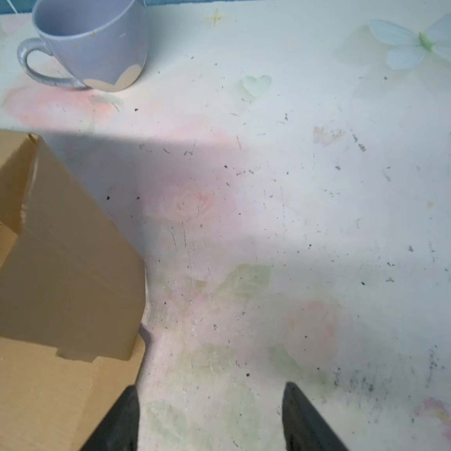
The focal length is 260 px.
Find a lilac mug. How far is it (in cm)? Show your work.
Position in the image: (94, 33)
Endpoints: (19, 46), (148, 46)
Size in pixels = 148 − 19 = 129 px
True size ≈ 13.3 cm
Distance from the camera = focal length × true size / size in pixels = 260 × 13.3 / 129 = 26.8 cm
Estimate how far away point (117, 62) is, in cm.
28.9
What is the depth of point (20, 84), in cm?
37.3
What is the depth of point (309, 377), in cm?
19.7
